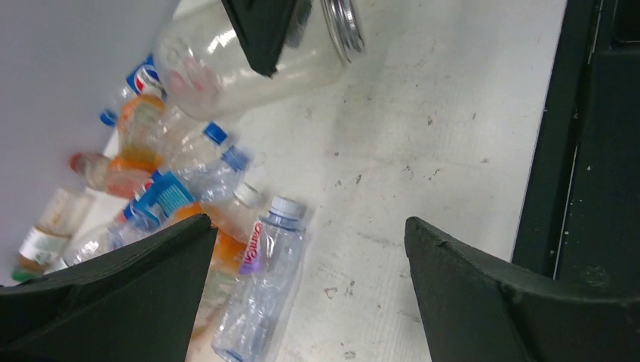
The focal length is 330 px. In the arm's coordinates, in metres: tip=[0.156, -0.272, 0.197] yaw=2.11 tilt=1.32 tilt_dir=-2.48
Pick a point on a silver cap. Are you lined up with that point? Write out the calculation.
Silver cap: pixel (345, 38)
Where the gripper would land if it went straight down: (400, 276)
Gap right in the picture: about 0.019 m, after correcting for the viewing angle (in raw pixels, the point is left of the landing spot)
Gap up in the picture: about 0.113 m
Picture right, in the arm's axes = (cos(yaw), sin(yaw)) = (cos(2.11), sin(2.11)) = (-0.513, 0.858)
Picture up, in the arm's axes = (-sin(yaw), cos(yaw)) = (-0.858, -0.513)
Move = gap right * picture right + gap up * picture up = 0.019 * (-0.513, 0.858) + 0.113 * (-0.858, -0.513) = (-0.107, -0.042) m
New position = tip + move = (0.156, -0.272) + (-0.107, -0.042) = (0.049, -0.314) m
Distance to move = sqrt((-0.107)^2 + (-0.042)^2) = 0.115 m
Lined up (within 0.02 m)? 0.115 >= 0.02, so no
